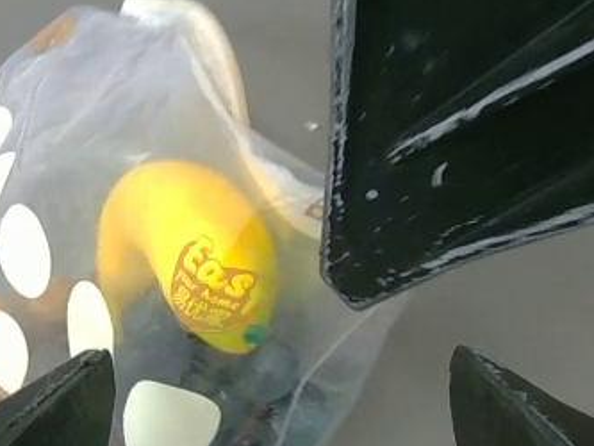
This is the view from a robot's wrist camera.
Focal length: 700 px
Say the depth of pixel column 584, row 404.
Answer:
27.7 cm
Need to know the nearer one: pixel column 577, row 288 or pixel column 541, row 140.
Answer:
pixel column 541, row 140
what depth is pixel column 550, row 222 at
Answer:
11.0 cm
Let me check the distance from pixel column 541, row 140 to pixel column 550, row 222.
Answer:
1.3 cm
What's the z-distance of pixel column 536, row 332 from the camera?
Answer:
29.3 cm
